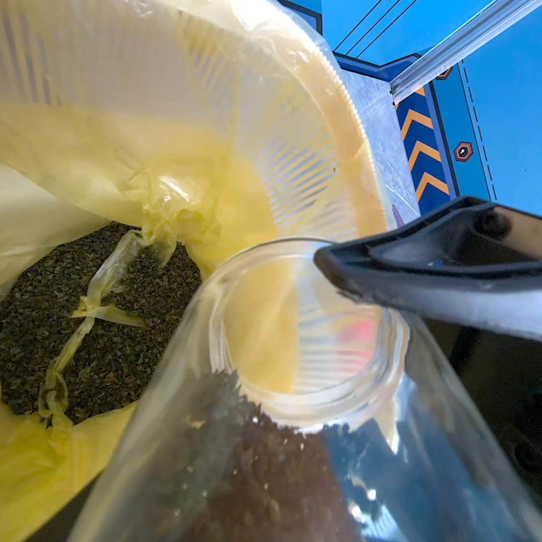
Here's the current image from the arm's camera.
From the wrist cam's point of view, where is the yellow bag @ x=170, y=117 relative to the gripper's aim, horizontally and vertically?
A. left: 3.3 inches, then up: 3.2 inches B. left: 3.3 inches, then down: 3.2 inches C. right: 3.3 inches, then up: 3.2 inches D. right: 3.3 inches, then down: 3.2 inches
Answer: A
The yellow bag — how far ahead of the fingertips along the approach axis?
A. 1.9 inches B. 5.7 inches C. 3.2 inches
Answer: B
